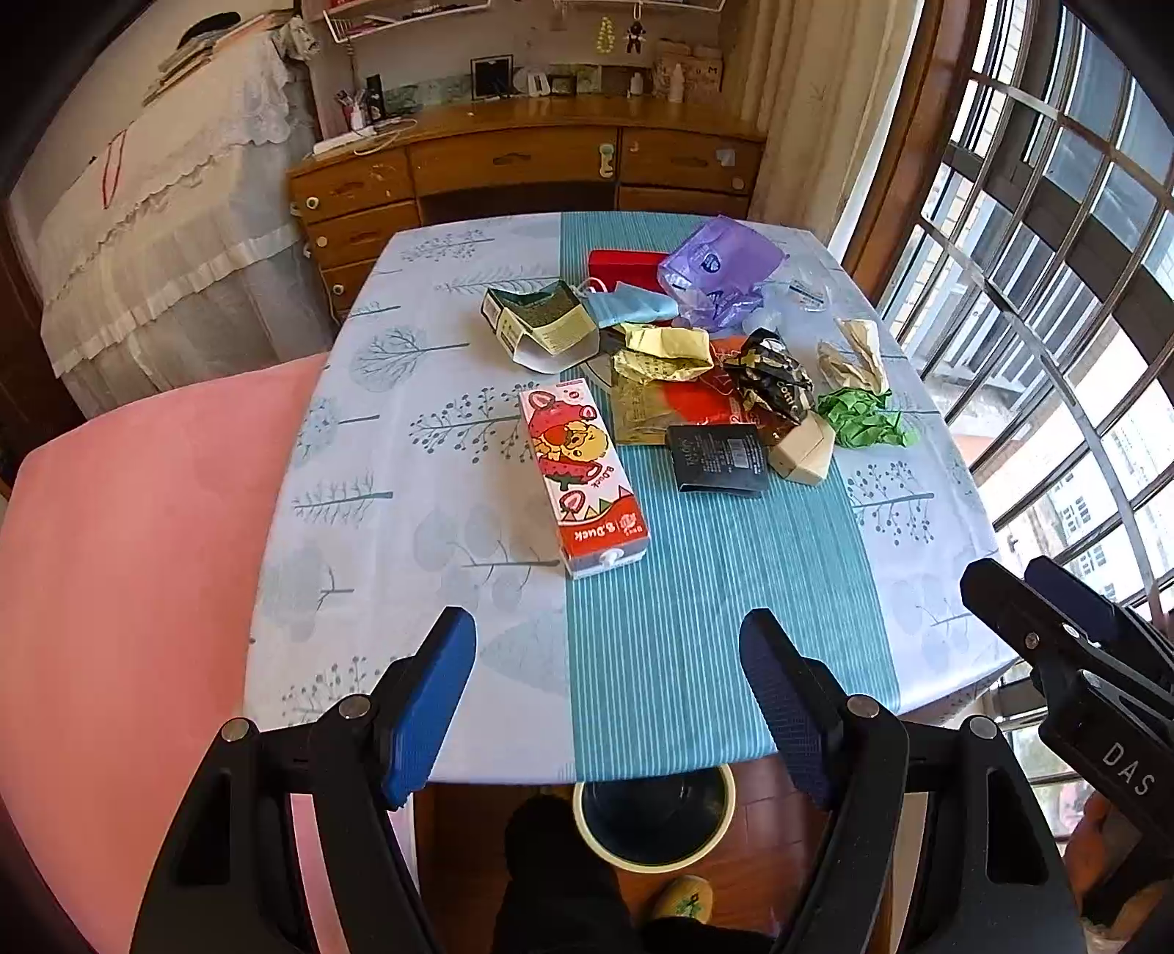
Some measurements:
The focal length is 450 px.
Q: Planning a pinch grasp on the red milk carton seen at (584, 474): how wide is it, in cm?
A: roughly 5.2 centimeters
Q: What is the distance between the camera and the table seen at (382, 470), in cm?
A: roughly 33.3 centimeters
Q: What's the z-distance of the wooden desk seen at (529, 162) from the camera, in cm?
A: roughly 82.6 centimeters
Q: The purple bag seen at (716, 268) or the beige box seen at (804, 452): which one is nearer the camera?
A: the beige box
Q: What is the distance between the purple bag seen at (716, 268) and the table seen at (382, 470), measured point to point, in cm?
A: roughly 36.9 centimeters
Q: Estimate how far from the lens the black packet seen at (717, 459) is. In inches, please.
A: roughly 12.8 inches
